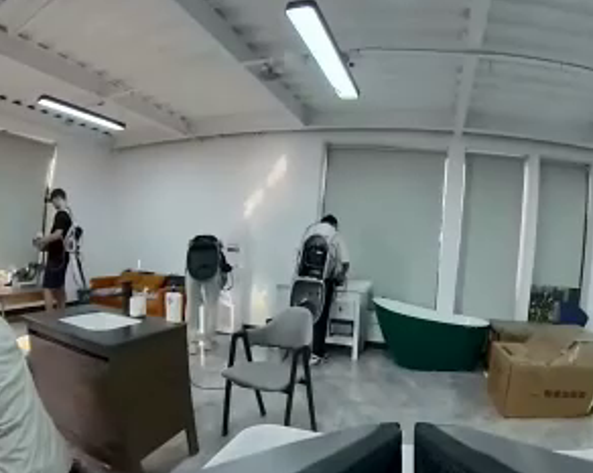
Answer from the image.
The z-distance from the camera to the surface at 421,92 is 3.0m.
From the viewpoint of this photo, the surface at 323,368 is 2.9m away.
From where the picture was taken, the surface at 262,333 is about 2.0m away.
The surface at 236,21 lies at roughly 2.4m from the camera.
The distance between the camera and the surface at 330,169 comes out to 4.2m.
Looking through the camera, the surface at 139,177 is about 5.3m away.
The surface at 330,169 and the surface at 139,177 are 3.3m apart.
